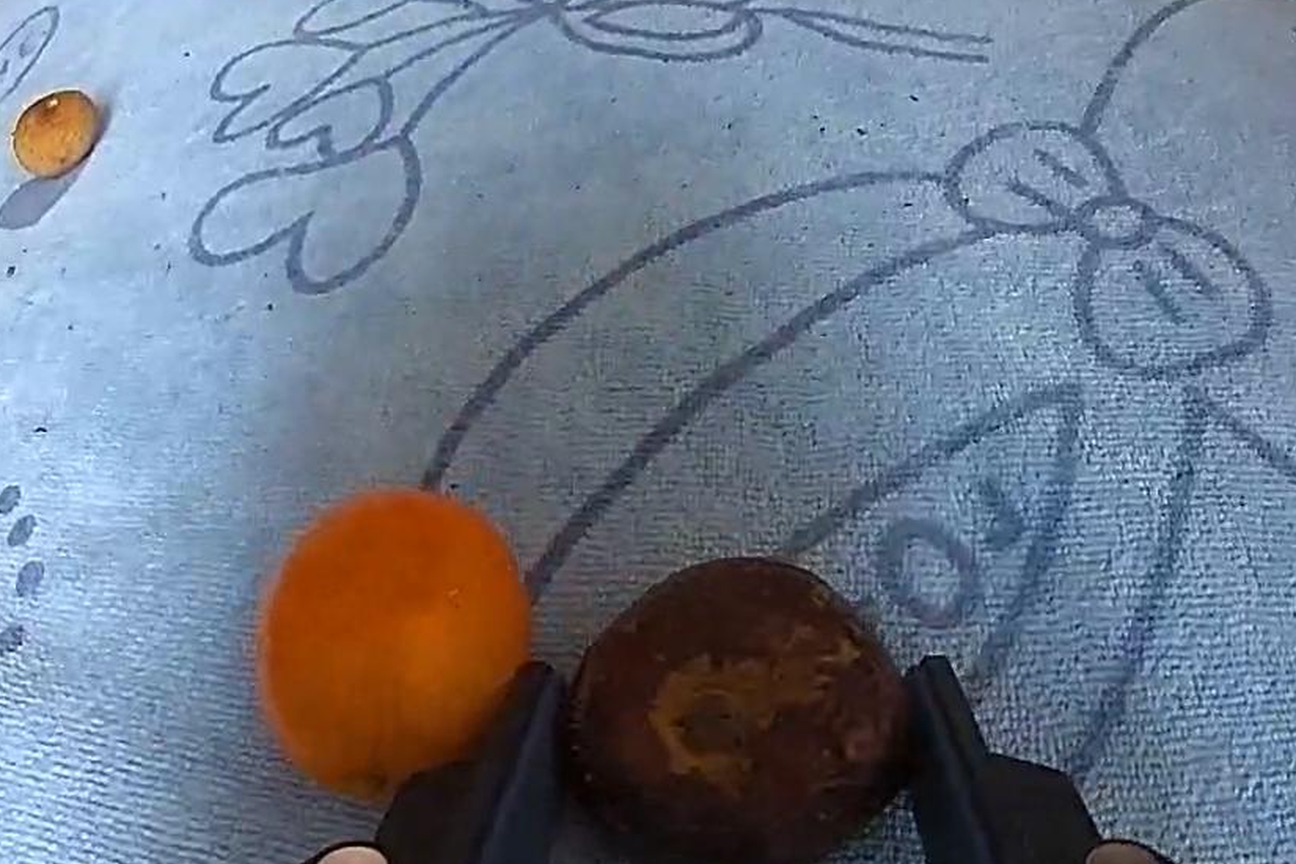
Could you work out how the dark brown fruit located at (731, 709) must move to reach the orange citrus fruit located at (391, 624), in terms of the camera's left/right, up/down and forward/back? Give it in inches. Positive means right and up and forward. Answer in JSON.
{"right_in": -1.6, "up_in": 0.3, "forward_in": 0.1}
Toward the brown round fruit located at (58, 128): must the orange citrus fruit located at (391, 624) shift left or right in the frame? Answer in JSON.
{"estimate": "left"}
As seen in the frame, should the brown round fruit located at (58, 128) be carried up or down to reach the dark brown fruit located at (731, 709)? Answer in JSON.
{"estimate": "down"}
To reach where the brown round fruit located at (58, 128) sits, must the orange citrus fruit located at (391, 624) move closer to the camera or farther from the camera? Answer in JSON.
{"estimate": "farther"}
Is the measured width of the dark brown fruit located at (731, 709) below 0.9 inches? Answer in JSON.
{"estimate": false}
